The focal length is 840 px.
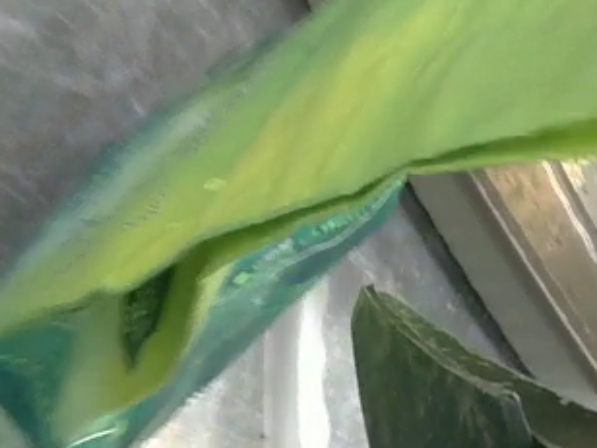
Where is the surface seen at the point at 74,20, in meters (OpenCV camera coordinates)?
(-0.113, -0.103, 0.409)

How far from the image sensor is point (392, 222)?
0.48 metres

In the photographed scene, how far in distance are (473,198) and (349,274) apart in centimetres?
7.4

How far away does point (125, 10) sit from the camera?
42.7 centimetres

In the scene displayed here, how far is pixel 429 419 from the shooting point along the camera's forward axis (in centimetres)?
11.3

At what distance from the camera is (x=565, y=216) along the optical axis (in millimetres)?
424

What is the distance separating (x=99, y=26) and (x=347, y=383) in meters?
0.22

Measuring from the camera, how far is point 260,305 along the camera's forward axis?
272 mm

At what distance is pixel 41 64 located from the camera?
1.289ft

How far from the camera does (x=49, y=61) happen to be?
0.40m

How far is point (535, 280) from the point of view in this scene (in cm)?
43.1

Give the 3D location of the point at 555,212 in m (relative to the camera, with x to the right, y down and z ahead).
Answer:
(0.120, -0.006, 0.425)

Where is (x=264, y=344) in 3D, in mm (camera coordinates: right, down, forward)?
(-18, 59, 416)

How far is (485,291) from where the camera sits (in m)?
0.47
